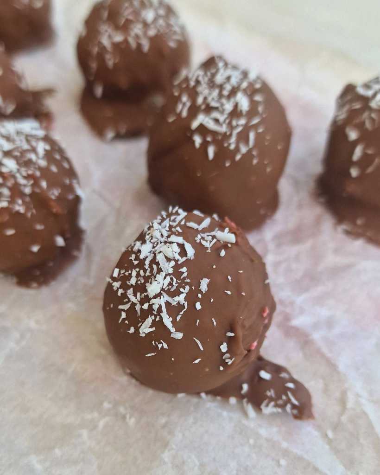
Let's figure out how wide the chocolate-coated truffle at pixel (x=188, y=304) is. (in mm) about 32 millimeters
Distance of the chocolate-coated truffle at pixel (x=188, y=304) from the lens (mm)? about 140 millimeters
